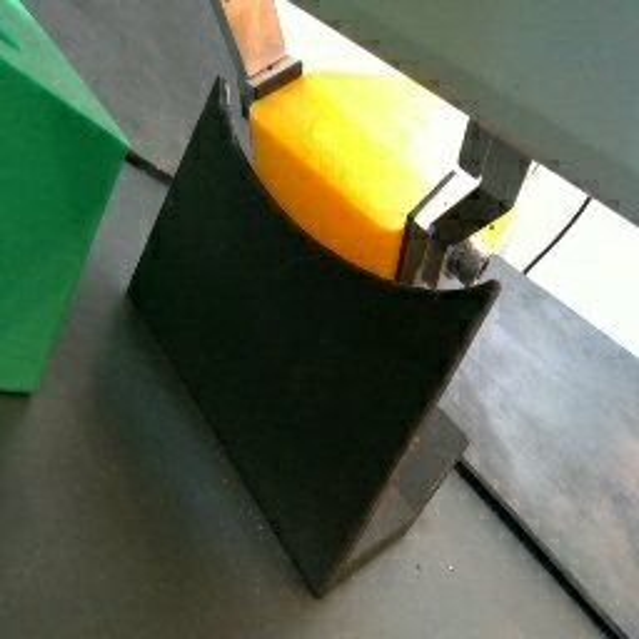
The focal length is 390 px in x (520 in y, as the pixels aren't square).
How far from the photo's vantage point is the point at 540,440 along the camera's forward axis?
12.00 inches

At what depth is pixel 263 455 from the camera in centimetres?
11.7

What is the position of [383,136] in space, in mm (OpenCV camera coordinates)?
(23, -45, 126)

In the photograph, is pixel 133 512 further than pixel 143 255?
No

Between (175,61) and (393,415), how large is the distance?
404 millimetres

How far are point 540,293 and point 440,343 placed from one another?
0.367m

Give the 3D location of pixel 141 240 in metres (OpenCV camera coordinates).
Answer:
(-0.095, -0.034, 0.216)

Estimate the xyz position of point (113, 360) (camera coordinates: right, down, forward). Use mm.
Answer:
(-61, 9, 119)

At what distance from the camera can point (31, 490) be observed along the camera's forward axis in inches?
2.83

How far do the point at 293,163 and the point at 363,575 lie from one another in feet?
0.322

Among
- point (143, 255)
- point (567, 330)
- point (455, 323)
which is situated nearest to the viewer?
point (455, 323)

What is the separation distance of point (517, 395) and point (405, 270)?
267mm

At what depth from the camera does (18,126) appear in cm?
6.7

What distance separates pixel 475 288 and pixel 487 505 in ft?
0.760

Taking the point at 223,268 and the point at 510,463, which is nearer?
the point at 223,268

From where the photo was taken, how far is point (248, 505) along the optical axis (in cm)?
11.0

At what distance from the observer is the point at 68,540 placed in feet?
0.228

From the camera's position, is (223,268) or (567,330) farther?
(567,330)

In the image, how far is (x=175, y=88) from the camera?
395mm

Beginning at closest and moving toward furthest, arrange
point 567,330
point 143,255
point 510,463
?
point 143,255 → point 510,463 → point 567,330

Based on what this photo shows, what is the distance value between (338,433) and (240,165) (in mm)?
77

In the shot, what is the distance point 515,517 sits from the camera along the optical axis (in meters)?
0.274

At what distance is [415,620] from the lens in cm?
11.9
